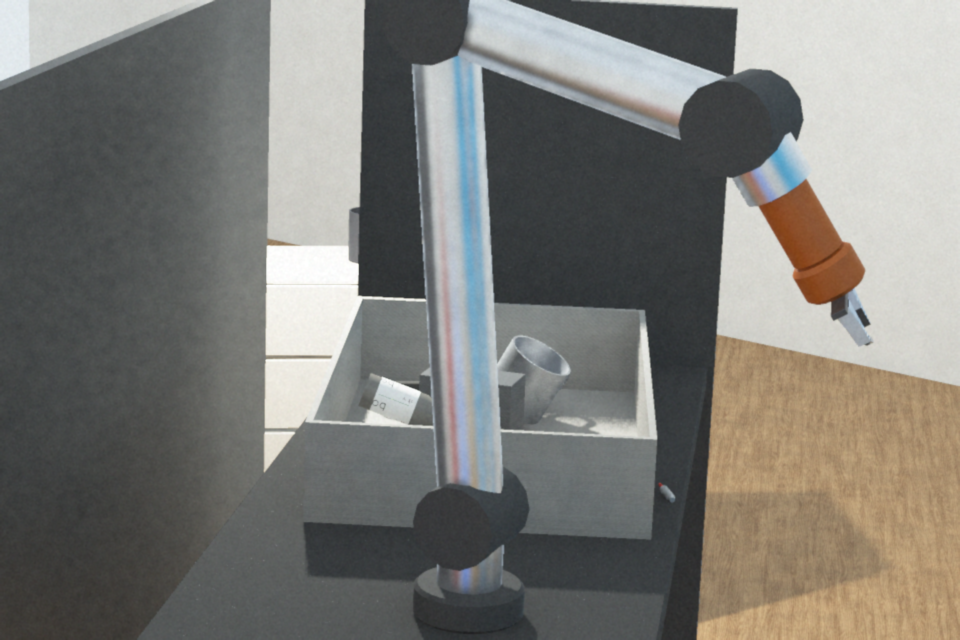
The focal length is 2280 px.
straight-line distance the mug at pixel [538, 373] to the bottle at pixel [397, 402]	0.26 m
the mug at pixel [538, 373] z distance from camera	2.96 m
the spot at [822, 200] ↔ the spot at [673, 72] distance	4.16 m
